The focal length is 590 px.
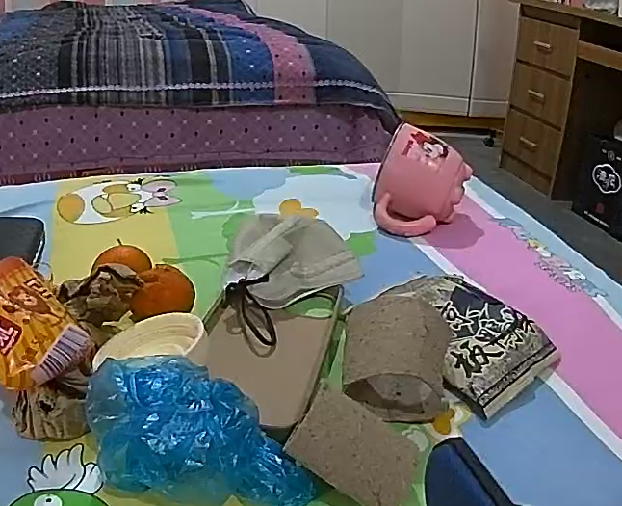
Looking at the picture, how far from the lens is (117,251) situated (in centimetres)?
37.8

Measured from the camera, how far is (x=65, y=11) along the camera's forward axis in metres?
2.217

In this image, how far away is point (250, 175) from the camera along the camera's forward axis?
1.820 feet

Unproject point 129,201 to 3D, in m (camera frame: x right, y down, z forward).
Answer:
(-0.153, -0.044, 0.488)

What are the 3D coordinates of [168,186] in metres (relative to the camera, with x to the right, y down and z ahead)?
(-0.126, -0.060, 0.519)

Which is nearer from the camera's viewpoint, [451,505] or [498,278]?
[451,505]

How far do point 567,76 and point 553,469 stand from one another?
82.04 inches

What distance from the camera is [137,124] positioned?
3.715ft

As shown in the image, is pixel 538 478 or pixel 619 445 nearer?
pixel 538 478

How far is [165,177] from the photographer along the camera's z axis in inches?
21.31

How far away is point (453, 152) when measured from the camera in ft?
1.668

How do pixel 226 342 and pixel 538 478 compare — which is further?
pixel 226 342

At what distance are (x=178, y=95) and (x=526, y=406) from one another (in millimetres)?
986

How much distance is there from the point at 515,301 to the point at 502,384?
11.7 cm

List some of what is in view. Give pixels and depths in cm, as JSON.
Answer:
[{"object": "blue plastic bag", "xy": [179, 430], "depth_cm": 21.7}, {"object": "orange packet", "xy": [15, 333], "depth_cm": 23.8}]

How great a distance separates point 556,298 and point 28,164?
102.6 centimetres

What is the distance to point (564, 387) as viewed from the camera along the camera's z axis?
336 millimetres

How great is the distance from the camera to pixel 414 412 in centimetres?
29.5
